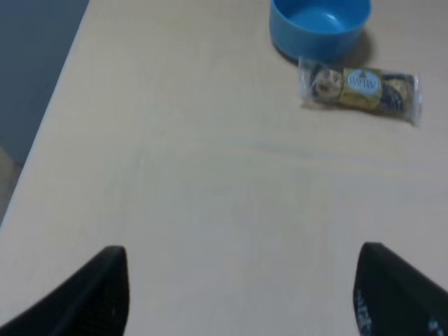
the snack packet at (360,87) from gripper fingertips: 34 centimetres
